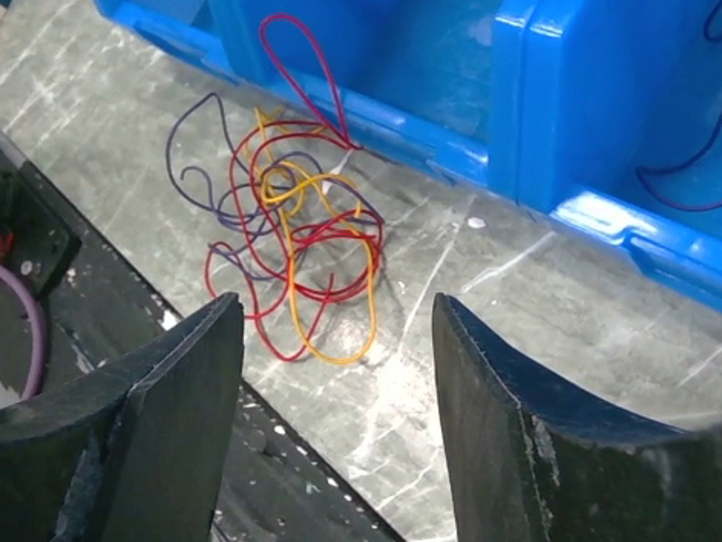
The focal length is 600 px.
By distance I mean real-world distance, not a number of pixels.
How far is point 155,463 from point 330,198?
24.4cm

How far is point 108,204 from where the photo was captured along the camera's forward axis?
16.30 inches

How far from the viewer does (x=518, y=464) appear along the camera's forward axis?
0.069m

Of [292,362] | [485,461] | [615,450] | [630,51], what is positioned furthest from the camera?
[292,362]

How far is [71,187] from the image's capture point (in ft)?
1.440

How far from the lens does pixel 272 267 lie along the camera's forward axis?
0.332 metres

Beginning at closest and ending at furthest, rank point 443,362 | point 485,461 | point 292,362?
point 485,461
point 443,362
point 292,362

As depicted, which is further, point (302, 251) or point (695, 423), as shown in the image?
point (302, 251)

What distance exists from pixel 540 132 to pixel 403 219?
0.121 m

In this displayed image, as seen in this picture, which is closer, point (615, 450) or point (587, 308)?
point (615, 450)

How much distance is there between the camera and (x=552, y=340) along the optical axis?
0.253m

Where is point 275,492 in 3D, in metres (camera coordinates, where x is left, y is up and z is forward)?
(0.042, -0.108, 0.302)

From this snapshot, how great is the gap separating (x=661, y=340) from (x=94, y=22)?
468 mm

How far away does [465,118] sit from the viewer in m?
0.290

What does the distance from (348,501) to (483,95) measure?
201mm

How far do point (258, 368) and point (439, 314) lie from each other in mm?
204

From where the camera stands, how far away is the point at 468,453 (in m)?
0.101

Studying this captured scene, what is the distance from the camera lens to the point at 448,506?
0.261 m

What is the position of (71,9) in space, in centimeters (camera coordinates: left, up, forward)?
(24.6, 22.2, 49.4)

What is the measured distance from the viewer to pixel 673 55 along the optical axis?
0.228m

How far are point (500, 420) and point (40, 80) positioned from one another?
1.757ft

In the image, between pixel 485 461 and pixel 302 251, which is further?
pixel 302 251

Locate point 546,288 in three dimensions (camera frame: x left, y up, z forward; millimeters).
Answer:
(-79, -7, 258)
